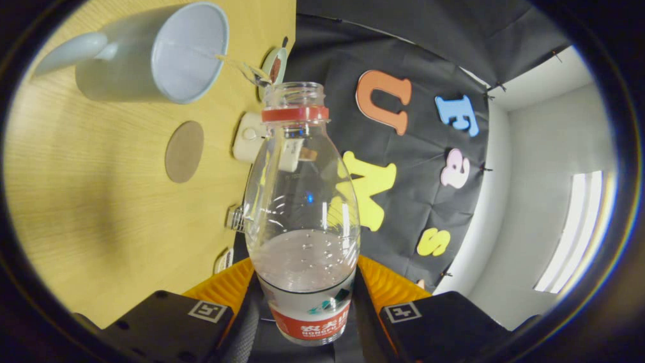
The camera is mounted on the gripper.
From where this photo was taken, how far away is the bottle at (x=301, y=205)?
A) 1 cm
B) 2 cm
C) 4 cm
D) 9 cm
Answer: D)
From where this photo was taken, how far away is the cup at (x=161, y=55)?
A) 1 cm
B) 2 cm
C) 3 cm
D) 6 cm
Answer: D)
From where this photo was taken, how far away is the small white gadget at (x=248, y=137)?
A) 44 cm
B) 96 cm
Answer: A)
From where this photo was taken, how far away is the surface at (x=236, y=240)?
A) 38 cm
B) 8 cm
C) 83 cm
D) 18 cm
Answer: C)
From where this photo was taken, how far away is the round brown coaster at (x=185, y=151)?
A) 48 cm
B) 27 cm
Answer: B)
